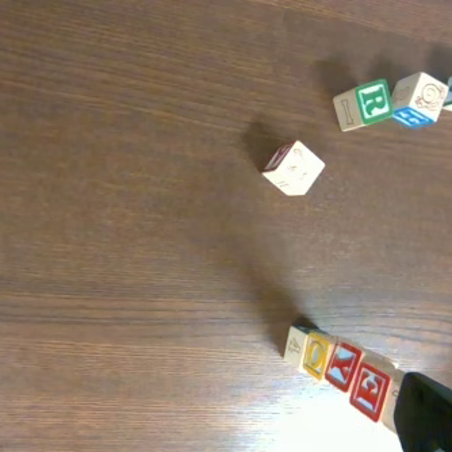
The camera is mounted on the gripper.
The displacement from the fingertips to the plain pale cube located at column 418, row 92 in the end-effector frame is nineteen centimetres to the right, three centimetres up and thirty centimetres forward.
The left-right offset of the blue-marked cube located at column 409, row 117 with respect to the end effector is nineteen centimetres to the right.
Relative to the gripper, the block located at column 295, row 167 is on the right.
For the fingertips to be even with the blue-marked cube located at column 409, row 117, the arm must advance thirty centimetres.
To be level with the block located at column 295, row 167, the gripper must still advance twenty-five centimetres.
